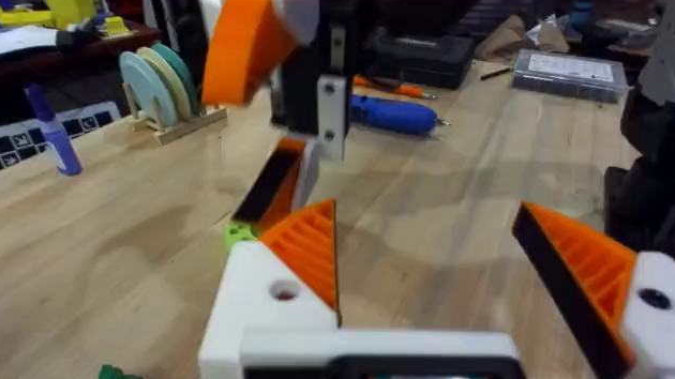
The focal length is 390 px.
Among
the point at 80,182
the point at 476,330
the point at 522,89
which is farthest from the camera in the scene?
the point at 522,89

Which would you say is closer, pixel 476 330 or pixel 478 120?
pixel 476 330

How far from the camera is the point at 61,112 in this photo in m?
1.36

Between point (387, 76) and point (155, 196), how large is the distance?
0.53m

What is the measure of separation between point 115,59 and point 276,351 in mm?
1648

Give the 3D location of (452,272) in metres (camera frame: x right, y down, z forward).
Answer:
(0.113, 0.081, 0.381)

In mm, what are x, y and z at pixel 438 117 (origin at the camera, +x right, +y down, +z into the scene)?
(172, -123, 665)

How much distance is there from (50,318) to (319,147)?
27.3cm

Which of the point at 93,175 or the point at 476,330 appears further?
the point at 93,175

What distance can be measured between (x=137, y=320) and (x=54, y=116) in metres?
0.30

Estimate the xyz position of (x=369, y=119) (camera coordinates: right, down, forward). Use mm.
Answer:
(50, -111, 618)

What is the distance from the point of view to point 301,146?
0.937 ft

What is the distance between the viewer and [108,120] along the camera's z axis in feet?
4.81

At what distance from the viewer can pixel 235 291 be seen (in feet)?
0.40

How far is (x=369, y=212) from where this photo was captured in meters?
0.45

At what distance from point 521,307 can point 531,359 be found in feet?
0.17

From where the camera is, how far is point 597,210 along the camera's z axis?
465 millimetres

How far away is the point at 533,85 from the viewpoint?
2.498 ft

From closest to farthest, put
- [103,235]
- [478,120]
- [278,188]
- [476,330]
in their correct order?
1. [278,188]
2. [476,330]
3. [103,235]
4. [478,120]

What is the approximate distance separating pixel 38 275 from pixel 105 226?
78 millimetres

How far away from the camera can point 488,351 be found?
10.1 centimetres

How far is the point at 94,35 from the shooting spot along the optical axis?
1.33 m

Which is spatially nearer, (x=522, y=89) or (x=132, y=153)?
(x=132, y=153)
